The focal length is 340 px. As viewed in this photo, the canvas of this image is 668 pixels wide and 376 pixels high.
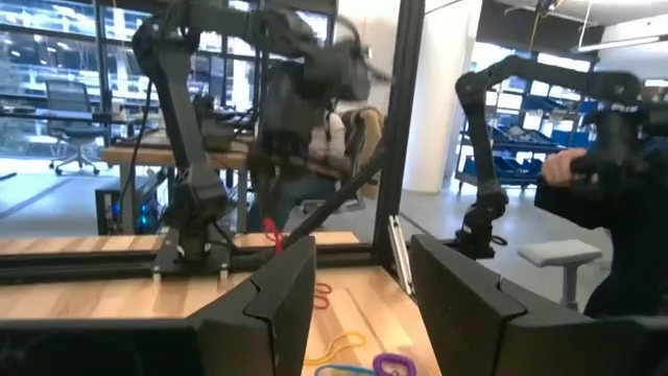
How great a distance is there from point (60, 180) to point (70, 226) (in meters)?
1.556

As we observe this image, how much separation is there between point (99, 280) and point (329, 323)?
0.384 metres

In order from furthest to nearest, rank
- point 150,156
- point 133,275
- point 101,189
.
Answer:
1. point 101,189
2. point 150,156
3. point 133,275

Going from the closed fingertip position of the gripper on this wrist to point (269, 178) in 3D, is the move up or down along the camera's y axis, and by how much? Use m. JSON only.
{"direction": "up", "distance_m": 0.035}

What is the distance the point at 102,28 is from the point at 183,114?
4076 millimetres

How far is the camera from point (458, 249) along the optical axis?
777 mm

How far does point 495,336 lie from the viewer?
6.1 cm

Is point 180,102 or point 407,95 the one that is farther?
point 407,95

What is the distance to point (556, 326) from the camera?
47mm

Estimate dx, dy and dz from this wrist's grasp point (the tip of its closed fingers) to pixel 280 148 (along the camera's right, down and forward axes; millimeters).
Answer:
(-76, -69, 292)

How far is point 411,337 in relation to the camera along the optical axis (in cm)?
47.7

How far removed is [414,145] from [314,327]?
389.4cm

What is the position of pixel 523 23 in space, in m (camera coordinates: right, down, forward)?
(2.602, -2.328, 4.646)

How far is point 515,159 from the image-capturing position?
4.606 meters

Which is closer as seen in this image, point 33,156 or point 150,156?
point 150,156

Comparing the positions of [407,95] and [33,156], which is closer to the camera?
[407,95]

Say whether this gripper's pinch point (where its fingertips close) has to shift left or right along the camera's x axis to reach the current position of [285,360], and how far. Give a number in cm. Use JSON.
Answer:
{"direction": "left", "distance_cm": 2.0}

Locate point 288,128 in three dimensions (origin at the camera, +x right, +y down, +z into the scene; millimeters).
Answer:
(-55, -73, 395)

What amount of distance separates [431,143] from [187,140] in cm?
388.1

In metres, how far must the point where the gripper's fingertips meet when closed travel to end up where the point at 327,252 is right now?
0.595

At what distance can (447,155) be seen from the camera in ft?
13.882

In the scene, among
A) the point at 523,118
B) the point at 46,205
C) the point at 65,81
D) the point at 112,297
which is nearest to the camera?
the point at 112,297

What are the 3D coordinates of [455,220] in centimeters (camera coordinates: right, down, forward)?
(120.3, 29.9, 339.9)

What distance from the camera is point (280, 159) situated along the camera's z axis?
404 mm

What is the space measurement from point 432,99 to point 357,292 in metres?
3.836

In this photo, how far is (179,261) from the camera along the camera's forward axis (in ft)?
1.918

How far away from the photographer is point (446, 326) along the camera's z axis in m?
0.080
